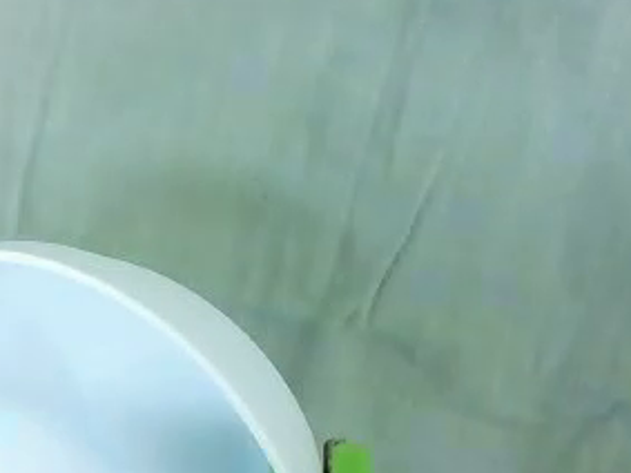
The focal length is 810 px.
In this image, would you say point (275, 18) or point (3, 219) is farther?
point (3, 219)

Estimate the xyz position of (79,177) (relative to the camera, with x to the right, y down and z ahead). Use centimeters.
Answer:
(-7.0, -1.8, 23.2)

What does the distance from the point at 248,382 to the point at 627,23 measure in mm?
138

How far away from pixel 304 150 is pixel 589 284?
0.277ft

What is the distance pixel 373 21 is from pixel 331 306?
0.078 meters

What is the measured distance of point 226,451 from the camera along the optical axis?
0.514 ft

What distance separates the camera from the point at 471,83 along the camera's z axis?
0.681 ft

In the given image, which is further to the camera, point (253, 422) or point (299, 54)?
point (299, 54)

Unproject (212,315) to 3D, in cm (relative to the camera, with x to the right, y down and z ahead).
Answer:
(-1.8, 1.4, 14.1)

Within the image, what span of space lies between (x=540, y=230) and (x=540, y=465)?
0.066m

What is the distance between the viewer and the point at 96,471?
16.5cm

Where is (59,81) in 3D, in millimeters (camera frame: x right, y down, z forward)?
(-76, -47, 230)

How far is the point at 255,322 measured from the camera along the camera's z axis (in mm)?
225

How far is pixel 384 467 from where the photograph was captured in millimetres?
226

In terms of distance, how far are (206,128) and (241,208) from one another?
0.025 m

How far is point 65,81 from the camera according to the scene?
23.0 centimetres

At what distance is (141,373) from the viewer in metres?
0.156

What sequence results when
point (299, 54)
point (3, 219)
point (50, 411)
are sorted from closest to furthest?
point (50, 411), point (299, 54), point (3, 219)

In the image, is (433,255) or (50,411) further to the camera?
(433,255)

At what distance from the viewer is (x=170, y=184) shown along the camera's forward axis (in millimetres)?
226

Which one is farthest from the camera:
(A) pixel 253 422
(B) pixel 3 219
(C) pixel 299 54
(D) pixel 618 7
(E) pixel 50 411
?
(B) pixel 3 219

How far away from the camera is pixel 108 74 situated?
0.744 feet

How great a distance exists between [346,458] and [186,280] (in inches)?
4.01
